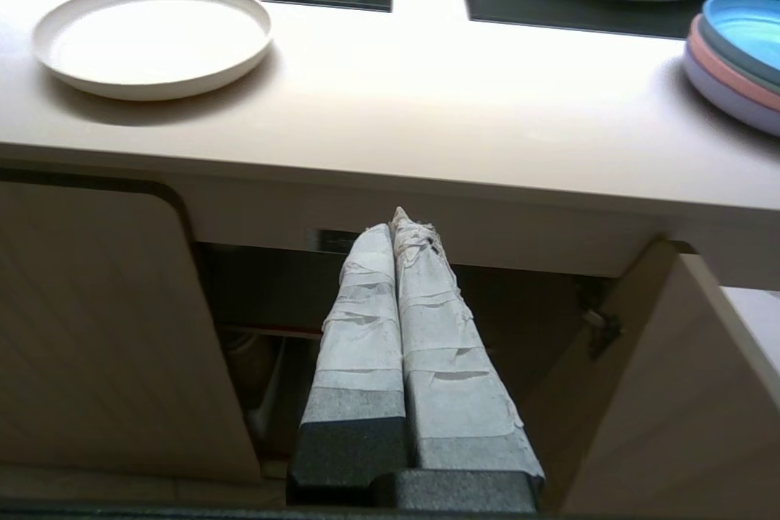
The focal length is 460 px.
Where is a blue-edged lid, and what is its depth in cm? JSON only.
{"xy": [762, 33], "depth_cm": 45.0}
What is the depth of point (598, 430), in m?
0.460
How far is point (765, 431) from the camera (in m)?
0.285
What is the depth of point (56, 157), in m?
0.329
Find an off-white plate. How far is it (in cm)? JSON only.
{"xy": [129, 48], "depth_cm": 39.5}
